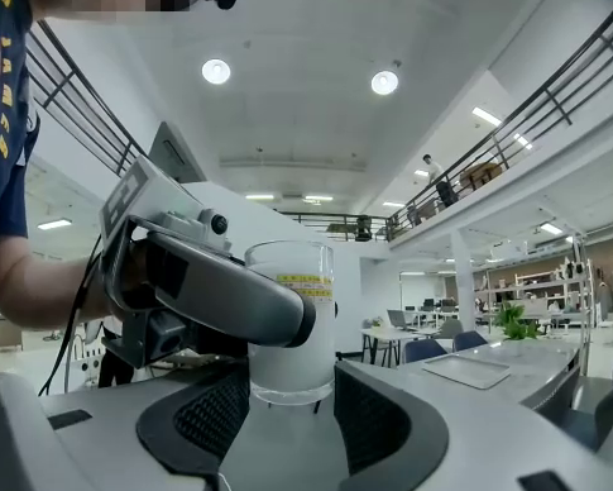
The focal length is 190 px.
Question: For this image, determine the depth of the spot at pixel (262, 180). Use metres. Round it.
Answer: around 7.7 metres

Question: Quick sanity check: the spot at pixel (283, 163) more than 10 metres out from the camera? Yes or no?
Answer: no

Question: How far into the scene is the spot at pixel (281, 189), counting from the camera in metres? Round it.
Answer: around 8.4 metres

Question: Length of the straight line joining the spot at pixel (352, 149) and the spot at pixel (283, 163) in metres? Round it.
Answer: around 2.6 metres

